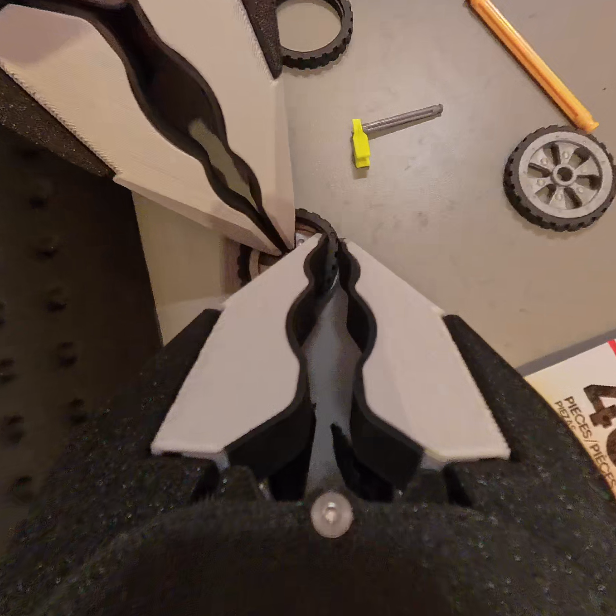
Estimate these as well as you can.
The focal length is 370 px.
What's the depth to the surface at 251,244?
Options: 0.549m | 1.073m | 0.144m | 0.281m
0.144m
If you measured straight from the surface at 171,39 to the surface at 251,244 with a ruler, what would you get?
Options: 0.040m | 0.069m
0.069m
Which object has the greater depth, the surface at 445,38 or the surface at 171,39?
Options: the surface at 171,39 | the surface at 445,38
the surface at 445,38
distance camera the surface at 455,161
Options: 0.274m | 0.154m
0.154m
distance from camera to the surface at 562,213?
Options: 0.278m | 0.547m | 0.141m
0.141m
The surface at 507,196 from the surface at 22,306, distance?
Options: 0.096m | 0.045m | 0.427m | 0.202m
0.202m
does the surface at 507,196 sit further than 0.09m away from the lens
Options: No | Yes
Yes
